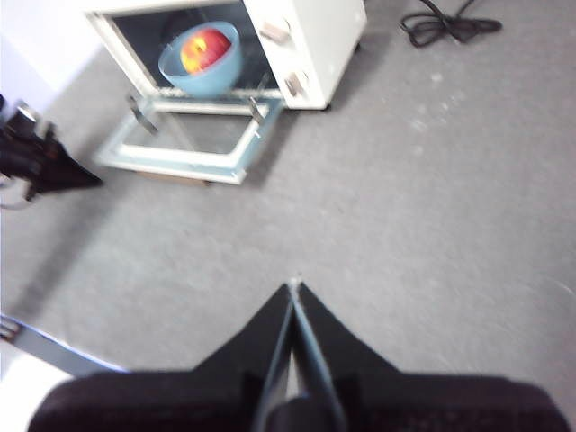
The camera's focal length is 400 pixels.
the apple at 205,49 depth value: 21.4 in.
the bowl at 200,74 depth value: 20.8 in.
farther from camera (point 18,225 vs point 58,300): Point 18,225.
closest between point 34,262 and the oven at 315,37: The oven at 315,37.
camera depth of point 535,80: 21.0 in.
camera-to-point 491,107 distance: 20.8 in.
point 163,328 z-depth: 19.0 in.
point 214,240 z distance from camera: 21.2 in.
